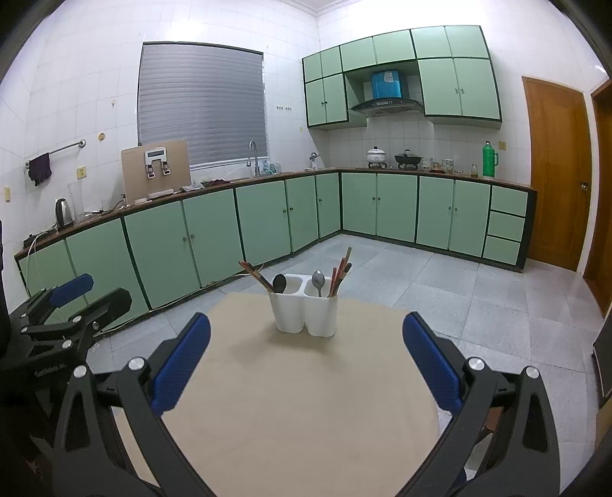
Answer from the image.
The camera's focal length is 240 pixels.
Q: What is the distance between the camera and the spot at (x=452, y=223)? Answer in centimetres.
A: 189.2
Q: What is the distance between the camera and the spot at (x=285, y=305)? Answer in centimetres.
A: 49.3
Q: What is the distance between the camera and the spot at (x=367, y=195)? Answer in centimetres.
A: 246.3
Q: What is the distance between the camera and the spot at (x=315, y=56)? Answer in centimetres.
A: 226.3
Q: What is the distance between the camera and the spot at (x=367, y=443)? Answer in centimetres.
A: 26.0
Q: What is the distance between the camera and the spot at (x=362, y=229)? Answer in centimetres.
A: 266.4
